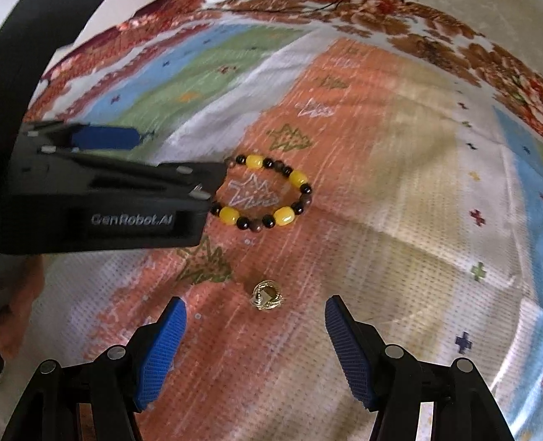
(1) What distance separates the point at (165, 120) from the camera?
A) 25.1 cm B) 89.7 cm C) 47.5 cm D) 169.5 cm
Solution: A
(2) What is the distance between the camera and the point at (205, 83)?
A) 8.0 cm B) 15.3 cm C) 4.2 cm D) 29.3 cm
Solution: D
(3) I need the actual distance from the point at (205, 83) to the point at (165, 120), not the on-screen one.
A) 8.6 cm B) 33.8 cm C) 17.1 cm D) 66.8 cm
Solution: A
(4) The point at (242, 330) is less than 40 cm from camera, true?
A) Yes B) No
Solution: A
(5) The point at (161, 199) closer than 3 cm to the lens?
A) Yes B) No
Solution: B
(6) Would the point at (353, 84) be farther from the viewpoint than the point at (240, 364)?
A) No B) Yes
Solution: B
